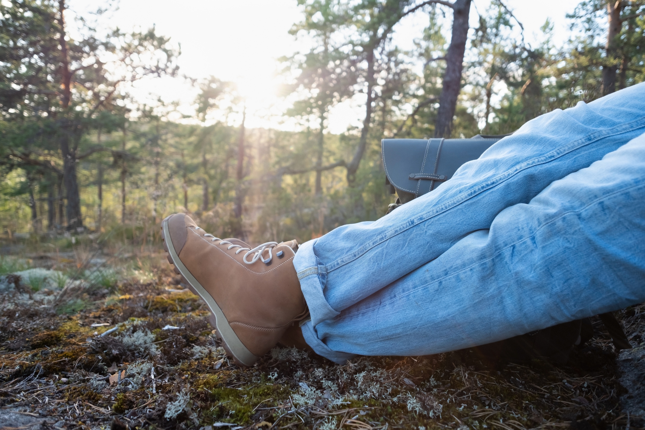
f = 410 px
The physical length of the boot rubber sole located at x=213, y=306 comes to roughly 287 mm.
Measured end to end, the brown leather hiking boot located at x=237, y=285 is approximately 285 mm.
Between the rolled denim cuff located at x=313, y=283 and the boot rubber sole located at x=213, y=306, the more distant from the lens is the boot rubber sole.
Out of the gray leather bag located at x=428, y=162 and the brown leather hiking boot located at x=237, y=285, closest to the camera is the brown leather hiking boot.
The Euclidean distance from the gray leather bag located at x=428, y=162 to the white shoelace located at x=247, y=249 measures 417 mm.
